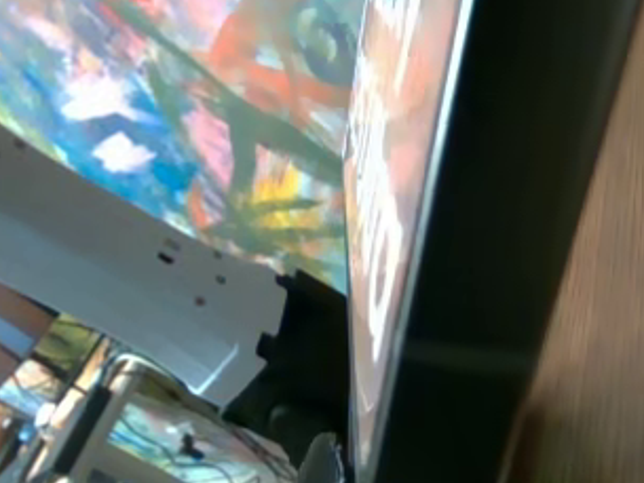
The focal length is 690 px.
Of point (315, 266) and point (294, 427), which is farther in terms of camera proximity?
point (315, 266)

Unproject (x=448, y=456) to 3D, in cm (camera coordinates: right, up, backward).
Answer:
(1.2, -2.0, -6.3)

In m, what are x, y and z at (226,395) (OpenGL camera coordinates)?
(-0.047, -0.077, -0.346)

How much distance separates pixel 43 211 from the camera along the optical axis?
0.323 m

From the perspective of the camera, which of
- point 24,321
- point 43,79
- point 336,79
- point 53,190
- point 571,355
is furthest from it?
point 24,321

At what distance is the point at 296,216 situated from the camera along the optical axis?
4.335ft

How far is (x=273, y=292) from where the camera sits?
1.214 feet

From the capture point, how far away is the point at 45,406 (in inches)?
97.49

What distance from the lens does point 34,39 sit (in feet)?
3.825

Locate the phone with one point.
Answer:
(524, 129)

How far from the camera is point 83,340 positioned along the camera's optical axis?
207.7cm

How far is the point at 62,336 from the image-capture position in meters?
2.098

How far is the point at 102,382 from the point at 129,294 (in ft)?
4.173

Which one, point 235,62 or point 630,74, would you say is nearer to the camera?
point 630,74

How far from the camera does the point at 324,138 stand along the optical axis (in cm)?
111.7

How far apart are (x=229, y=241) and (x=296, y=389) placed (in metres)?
1.138

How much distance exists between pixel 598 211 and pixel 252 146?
2.637ft

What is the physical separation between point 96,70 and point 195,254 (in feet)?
3.033
